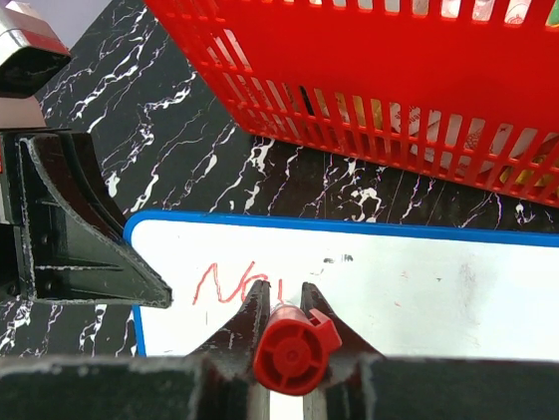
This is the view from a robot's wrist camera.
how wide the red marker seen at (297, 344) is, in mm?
14 mm
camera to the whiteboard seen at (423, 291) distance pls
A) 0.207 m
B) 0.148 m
A
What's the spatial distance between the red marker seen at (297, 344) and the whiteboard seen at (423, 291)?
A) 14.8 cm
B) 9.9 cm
A
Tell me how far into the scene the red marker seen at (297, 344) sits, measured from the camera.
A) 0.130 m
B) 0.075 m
B
